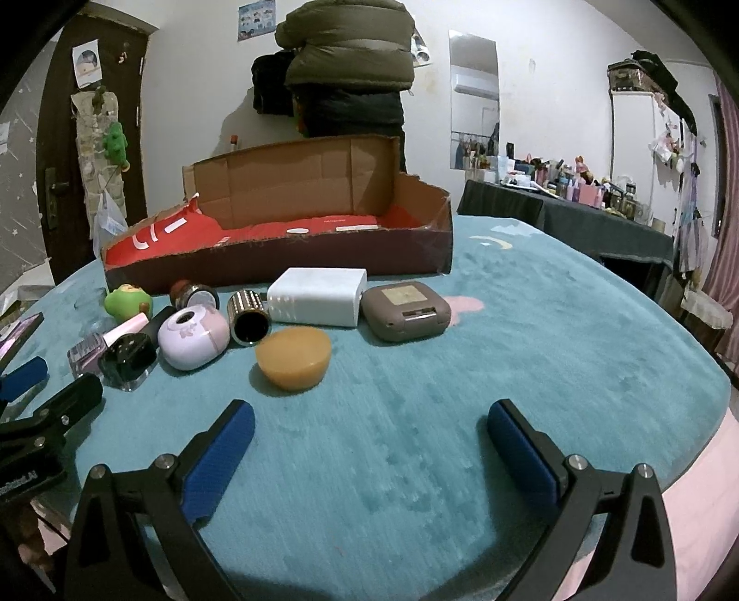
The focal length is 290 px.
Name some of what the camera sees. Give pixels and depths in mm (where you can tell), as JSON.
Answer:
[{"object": "studded cylinder", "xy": [249, 317], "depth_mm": 159}, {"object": "brown case", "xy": [406, 310], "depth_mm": 157}, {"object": "white block", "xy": [319, 302], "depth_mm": 168}, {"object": "padded jacket", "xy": [349, 68]}, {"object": "cut-down cardboard box", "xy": [277, 264], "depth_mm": 222}, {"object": "amber soap", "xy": [293, 357], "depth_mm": 126}]

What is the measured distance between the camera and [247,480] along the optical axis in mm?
87

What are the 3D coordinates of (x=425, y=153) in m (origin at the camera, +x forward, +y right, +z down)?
(1.250, 0.283, -0.857)

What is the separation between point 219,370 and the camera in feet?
0.458

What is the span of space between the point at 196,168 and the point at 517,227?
22.82 inches

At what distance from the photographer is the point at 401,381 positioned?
134mm

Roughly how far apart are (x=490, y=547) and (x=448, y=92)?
1.651m

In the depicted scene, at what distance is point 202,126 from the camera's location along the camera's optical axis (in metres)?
1.028

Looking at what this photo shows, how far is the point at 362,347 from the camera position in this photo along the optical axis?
0.516 ft

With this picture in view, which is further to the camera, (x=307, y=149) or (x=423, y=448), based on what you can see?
(x=307, y=149)

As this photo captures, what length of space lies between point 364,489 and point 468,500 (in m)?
0.037

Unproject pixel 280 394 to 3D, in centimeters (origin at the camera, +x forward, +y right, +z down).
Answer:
(12.7, -4.2, 3.5)

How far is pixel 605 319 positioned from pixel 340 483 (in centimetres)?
23.3

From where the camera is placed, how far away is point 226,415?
0.296 ft

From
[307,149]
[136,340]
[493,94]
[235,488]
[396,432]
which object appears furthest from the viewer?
[493,94]

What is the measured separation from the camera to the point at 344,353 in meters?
0.153

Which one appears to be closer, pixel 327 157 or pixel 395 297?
pixel 395 297

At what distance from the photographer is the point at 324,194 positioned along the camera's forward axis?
0.430 m
